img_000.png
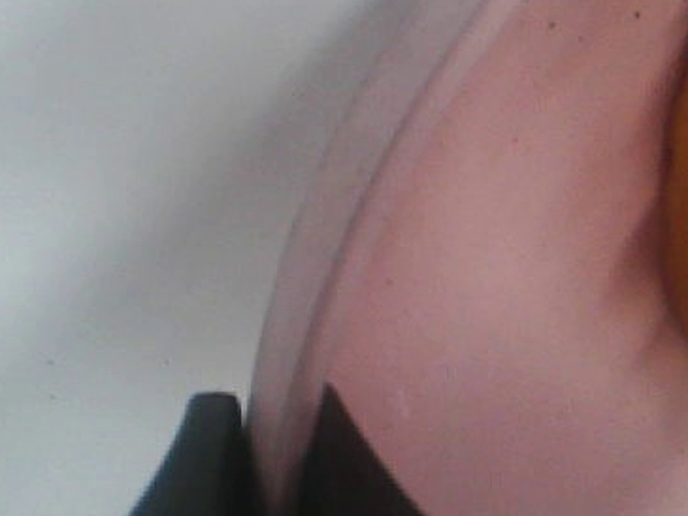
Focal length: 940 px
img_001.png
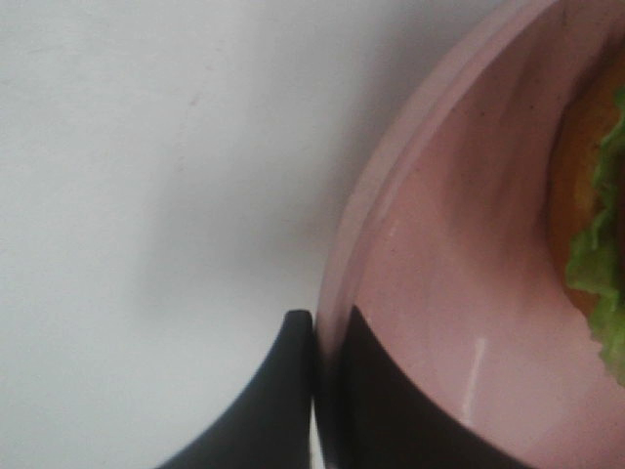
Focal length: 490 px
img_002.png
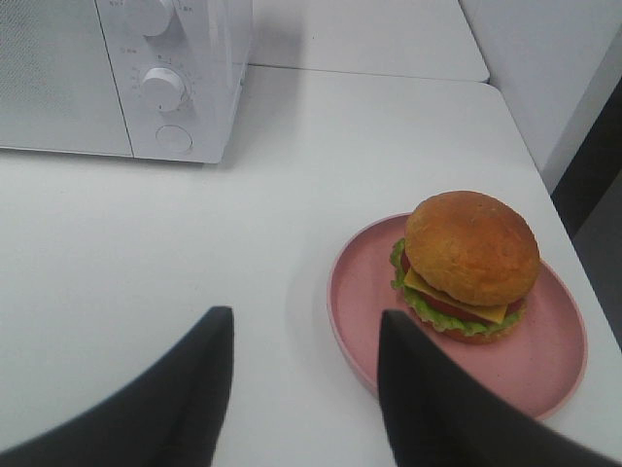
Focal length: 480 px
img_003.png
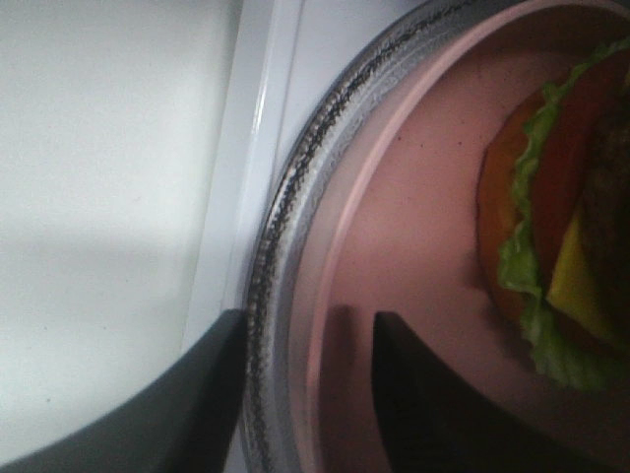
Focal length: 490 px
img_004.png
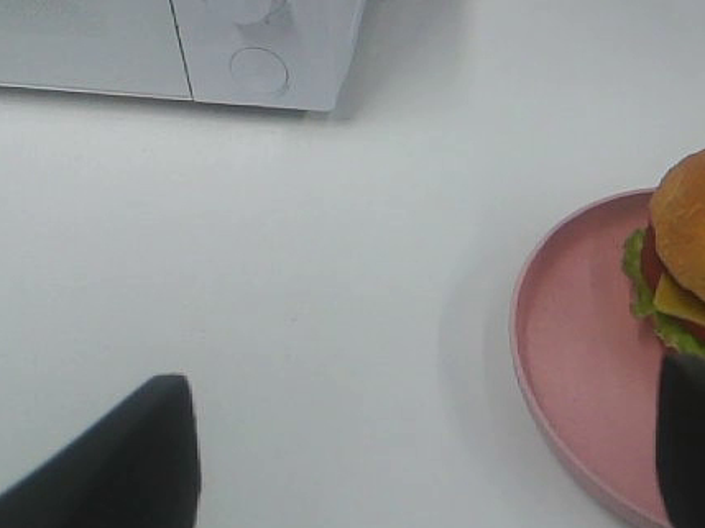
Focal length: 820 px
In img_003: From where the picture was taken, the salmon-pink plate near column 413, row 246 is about 167 millimeters away.
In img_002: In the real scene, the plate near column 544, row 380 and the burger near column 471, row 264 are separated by 108 millimeters, point to point.
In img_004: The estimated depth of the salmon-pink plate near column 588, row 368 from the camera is 407 millimeters.
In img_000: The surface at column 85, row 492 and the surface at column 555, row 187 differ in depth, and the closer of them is the surface at column 555, row 187.
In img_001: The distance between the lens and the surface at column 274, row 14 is 147 millimeters.
